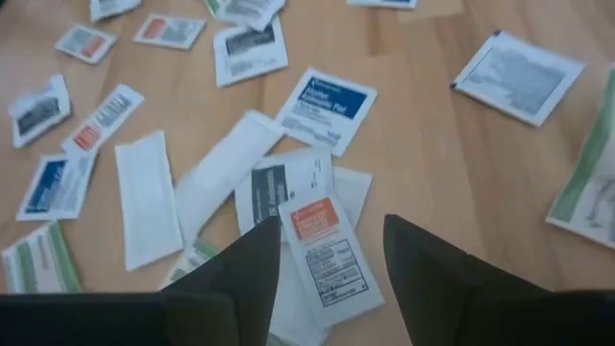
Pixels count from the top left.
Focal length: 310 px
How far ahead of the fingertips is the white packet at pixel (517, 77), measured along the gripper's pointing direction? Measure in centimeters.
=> Approx. 8.3 cm.
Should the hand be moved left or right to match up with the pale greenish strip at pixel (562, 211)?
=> Right.
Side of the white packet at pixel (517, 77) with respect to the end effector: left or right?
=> Right.
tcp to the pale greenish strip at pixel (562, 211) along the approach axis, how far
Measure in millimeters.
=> Approx. 26 mm.
